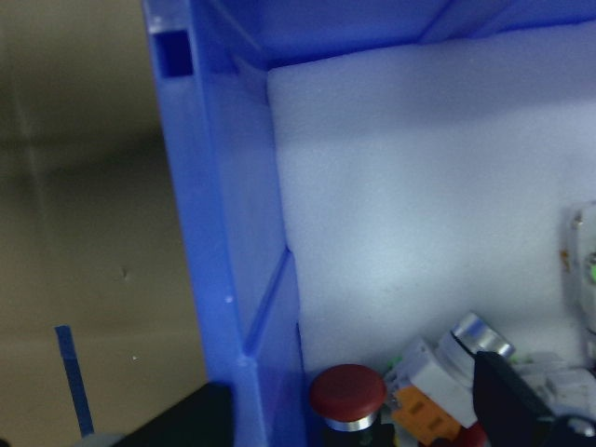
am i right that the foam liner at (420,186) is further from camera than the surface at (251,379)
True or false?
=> True
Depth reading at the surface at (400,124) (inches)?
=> 8.0 in
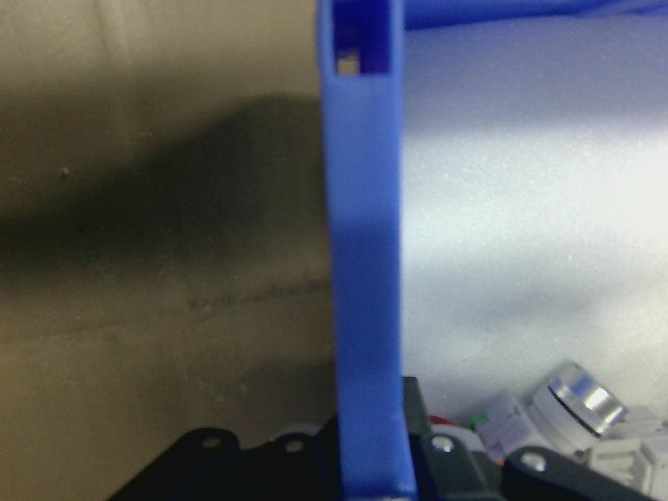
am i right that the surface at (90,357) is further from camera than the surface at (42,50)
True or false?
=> True
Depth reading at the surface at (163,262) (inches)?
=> 8.5 in
